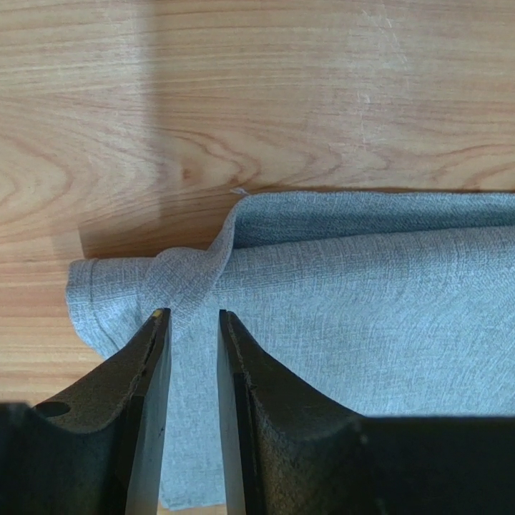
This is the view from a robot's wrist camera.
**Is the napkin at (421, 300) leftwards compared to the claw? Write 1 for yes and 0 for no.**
0

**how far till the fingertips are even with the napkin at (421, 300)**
approximately 3.4cm

